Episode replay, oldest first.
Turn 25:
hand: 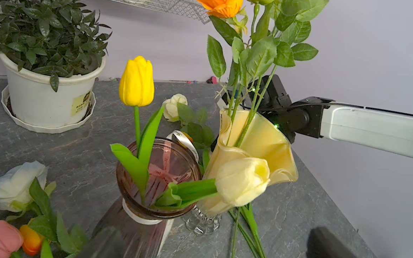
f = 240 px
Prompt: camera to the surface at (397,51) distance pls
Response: The picture puts the surface at (397,51) at a depth of 61.9cm.

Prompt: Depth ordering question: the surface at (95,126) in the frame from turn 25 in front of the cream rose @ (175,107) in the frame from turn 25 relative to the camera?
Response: Yes

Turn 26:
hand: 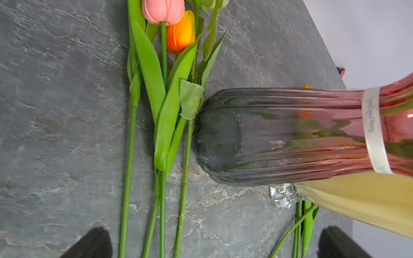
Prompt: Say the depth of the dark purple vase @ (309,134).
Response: The depth at the dark purple vase @ (309,134) is 19.4cm.

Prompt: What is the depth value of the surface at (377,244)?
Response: The surface at (377,244) is at a depth of 66.6cm.

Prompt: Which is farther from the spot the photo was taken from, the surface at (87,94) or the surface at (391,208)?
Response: Seen from the camera, of the surface at (87,94) and the surface at (391,208) the further one is the surface at (391,208).

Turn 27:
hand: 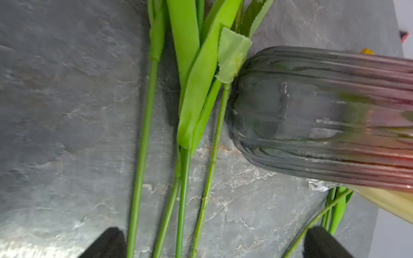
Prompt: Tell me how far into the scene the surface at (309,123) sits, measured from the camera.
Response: The estimated depth of the surface at (309,123) from the camera is 15.8cm.

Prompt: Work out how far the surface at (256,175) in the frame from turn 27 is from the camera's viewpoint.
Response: The camera is separated from the surface at (256,175) in the frame from turn 27 by 25.0cm.

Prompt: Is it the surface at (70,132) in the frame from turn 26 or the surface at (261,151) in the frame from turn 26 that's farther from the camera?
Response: Between the surface at (70,132) in the frame from turn 26 and the surface at (261,151) in the frame from turn 26, the object deeper in the scene is the surface at (261,151) in the frame from turn 26.

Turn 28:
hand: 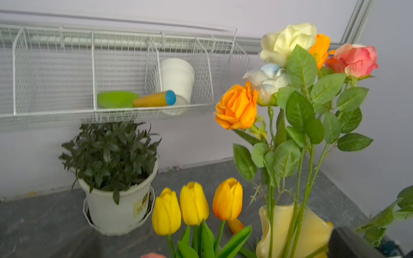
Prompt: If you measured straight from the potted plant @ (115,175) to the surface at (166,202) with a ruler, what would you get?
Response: The distance separating the potted plant @ (115,175) and the surface at (166,202) is roughly 25.1cm.

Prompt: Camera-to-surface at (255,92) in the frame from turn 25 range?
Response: Relative to the camera, the surface at (255,92) in the frame from turn 25 sits at a depth of 38.9cm.

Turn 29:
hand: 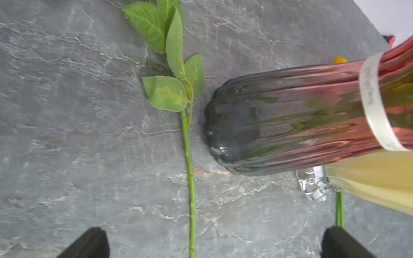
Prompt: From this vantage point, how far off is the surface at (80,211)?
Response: The picture puts the surface at (80,211) at a depth of 19.8cm.

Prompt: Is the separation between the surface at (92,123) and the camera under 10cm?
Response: No

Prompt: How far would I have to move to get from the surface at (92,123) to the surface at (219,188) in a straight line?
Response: From the surface at (92,123) to the surface at (219,188) it is 14.7cm.

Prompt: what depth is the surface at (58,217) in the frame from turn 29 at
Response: The estimated depth of the surface at (58,217) in the frame from turn 29 from the camera is 19.0cm.

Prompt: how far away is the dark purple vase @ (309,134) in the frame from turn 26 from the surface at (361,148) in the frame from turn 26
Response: The 3D distance between the surface at (361,148) in the frame from turn 26 and the dark purple vase @ (309,134) in the frame from turn 26 comes to 3.7cm.

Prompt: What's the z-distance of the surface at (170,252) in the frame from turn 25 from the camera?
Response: The depth of the surface at (170,252) in the frame from turn 25 is 44.5cm.

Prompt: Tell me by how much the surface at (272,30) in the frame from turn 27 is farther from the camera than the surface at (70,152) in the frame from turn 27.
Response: Relative to the surface at (70,152) in the frame from turn 27, the surface at (272,30) in the frame from turn 27 is further back by 9.8cm.

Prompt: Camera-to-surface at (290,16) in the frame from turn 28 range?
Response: Relative to the camera, the surface at (290,16) in the frame from turn 28 sits at a depth of 64.4cm.

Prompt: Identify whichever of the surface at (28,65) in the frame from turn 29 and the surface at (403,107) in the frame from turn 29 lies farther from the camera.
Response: Of the surface at (28,65) in the frame from turn 29 and the surface at (403,107) in the frame from turn 29, the more distant from the viewpoint is the surface at (28,65) in the frame from turn 29.

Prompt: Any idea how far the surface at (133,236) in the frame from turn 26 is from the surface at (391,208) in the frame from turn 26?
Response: Taking depth into account, the surface at (133,236) in the frame from turn 26 and the surface at (391,208) in the frame from turn 26 are 27.5cm apart.

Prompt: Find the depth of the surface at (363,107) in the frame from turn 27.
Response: The picture puts the surface at (363,107) in the frame from turn 27 at a depth of 13.9cm.

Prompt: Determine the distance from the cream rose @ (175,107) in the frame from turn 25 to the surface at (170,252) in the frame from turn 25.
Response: The distance of the cream rose @ (175,107) in the frame from turn 25 from the surface at (170,252) in the frame from turn 25 is about 32.4cm.

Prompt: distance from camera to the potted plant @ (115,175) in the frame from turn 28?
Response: In camera coordinates, the potted plant @ (115,175) in the frame from turn 28 has a depth of 48.8cm.

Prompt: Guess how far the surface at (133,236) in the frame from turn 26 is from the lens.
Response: The surface at (133,236) in the frame from turn 26 sits 21.3cm from the camera.

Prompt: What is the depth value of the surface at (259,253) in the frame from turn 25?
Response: The surface at (259,253) in the frame from turn 25 appears at a camera distance of 51.8cm.

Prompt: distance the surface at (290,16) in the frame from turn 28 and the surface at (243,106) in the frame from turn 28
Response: In the real scene, the surface at (290,16) in the frame from turn 28 and the surface at (243,106) in the frame from turn 28 are separated by 45.0cm, point to point.

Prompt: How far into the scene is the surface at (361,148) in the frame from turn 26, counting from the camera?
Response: The surface at (361,148) in the frame from turn 26 is at a depth of 17.2cm.

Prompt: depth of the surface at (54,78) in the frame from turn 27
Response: The range from the camera to the surface at (54,78) in the frame from turn 27 is 12.1cm.

